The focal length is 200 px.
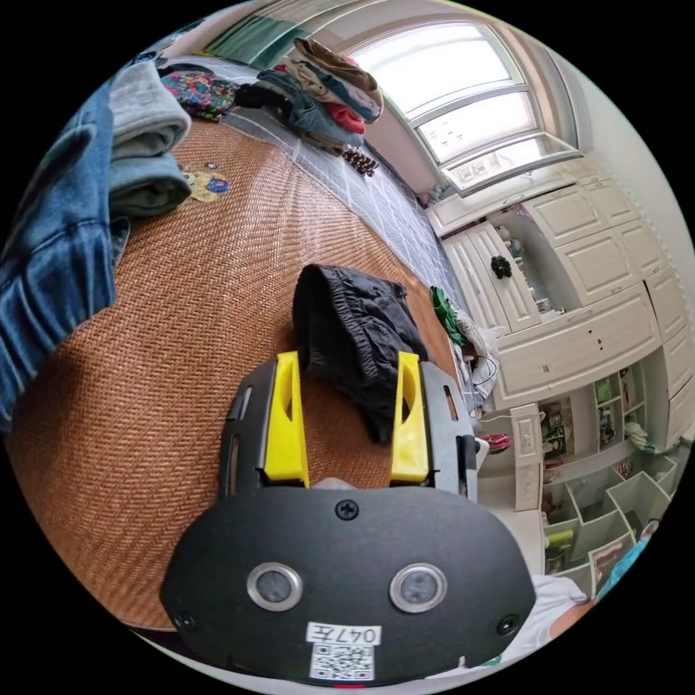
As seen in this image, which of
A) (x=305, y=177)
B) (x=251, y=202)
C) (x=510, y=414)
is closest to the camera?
(x=251, y=202)

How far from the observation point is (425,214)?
2.011 meters

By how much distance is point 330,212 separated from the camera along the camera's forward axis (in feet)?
1.374

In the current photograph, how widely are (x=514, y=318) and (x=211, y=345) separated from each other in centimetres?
201.0

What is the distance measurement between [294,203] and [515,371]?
187.1cm

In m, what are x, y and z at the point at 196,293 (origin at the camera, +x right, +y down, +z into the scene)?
(-0.140, -0.054, 0.151)

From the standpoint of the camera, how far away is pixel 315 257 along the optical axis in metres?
0.321

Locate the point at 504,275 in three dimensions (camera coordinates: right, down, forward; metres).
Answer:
(1.418, -0.701, 1.464)

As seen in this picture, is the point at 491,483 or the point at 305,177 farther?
the point at 491,483

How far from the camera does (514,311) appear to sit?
1405 mm

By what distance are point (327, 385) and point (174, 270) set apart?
0.211m

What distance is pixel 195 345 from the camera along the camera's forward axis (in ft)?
0.464

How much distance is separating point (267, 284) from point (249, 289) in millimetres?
29

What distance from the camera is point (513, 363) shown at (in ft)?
4.512

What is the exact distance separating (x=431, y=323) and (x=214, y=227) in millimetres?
811

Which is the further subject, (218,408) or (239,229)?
(239,229)

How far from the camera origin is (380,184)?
42.52 inches

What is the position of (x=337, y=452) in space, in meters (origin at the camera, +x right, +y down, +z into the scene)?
(-0.014, 0.120, 0.227)

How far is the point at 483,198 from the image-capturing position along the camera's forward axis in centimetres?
153.0

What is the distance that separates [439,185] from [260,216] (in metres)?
2.841

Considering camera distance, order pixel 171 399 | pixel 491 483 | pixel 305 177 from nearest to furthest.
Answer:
pixel 171 399 < pixel 305 177 < pixel 491 483

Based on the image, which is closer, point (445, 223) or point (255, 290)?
point (255, 290)

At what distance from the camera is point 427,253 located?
1390mm
